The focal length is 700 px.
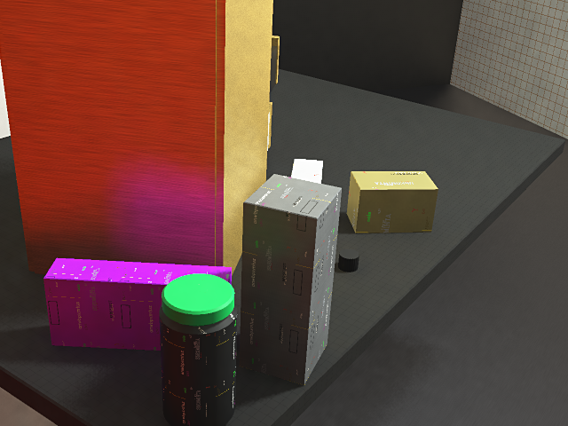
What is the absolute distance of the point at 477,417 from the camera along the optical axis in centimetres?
172.7

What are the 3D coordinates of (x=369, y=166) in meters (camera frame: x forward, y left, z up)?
(1.216, -0.150, 0.082)

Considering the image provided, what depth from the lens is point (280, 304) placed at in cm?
66.9

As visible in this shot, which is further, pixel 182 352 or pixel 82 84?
pixel 82 84

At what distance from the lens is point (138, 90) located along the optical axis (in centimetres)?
73.3

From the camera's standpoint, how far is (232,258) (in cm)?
86.5

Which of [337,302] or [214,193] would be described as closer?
[214,193]

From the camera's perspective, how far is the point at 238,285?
0.859 meters

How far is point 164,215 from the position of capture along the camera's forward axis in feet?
2.607

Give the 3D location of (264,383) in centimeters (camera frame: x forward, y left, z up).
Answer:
(70.0, 2.0, -17.1)

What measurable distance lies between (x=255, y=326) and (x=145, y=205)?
203 millimetres

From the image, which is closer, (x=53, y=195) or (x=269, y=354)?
(x=269, y=354)

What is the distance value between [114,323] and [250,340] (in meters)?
0.143

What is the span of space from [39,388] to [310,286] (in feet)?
0.924

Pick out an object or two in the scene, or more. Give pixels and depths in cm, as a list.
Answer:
- jar (198, 351): 58.7 cm
- box (287, 276): 65.2 cm
- cap (348, 260): 89.0 cm

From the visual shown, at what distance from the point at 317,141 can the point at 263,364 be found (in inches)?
26.50

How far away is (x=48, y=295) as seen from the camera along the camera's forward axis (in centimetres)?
71.1

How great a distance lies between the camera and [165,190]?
2.559 ft
